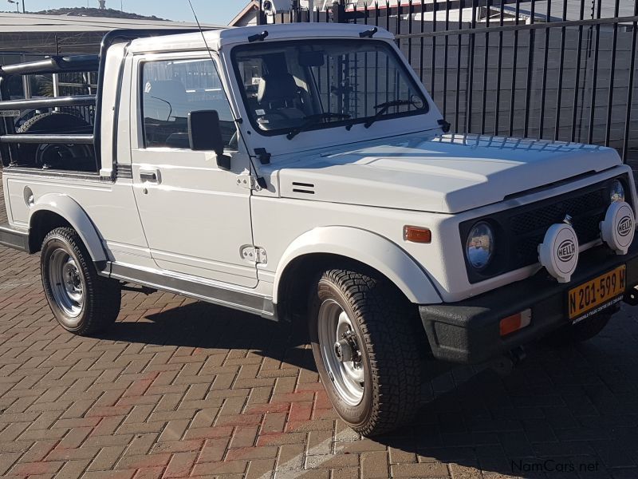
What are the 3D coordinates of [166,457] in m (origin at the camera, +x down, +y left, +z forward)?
(1.12, 0.79, 3.72)

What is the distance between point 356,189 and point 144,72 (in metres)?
1.96

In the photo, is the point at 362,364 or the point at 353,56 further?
the point at 353,56

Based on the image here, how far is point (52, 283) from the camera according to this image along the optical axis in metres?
5.82

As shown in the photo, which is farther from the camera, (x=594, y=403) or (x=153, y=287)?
(x=153, y=287)

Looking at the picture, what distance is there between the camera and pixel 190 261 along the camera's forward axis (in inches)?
177

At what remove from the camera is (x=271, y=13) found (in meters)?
7.89

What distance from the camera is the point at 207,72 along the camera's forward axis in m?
4.27

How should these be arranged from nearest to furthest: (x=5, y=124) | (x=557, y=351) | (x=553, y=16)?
(x=557, y=351) < (x=5, y=124) < (x=553, y=16)

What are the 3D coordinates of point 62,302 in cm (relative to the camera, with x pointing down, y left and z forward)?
(51, 206, 580)

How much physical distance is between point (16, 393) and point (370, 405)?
253cm

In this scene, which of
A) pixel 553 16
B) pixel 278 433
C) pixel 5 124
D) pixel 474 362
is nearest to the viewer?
pixel 474 362

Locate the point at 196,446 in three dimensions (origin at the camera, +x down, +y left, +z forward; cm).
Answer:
(109, 64, 379)

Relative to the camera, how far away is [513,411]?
3916 millimetres

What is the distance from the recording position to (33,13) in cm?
2539

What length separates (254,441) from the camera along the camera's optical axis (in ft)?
12.4

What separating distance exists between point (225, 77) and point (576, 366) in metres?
2.74

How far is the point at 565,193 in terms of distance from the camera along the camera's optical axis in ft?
11.8

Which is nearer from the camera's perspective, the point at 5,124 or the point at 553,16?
the point at 5,124

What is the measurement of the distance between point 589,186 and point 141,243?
9.29 feet

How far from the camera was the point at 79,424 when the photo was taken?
418 centimetres

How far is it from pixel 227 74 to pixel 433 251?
5.70 ft

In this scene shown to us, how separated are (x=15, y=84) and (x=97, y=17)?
7808mm
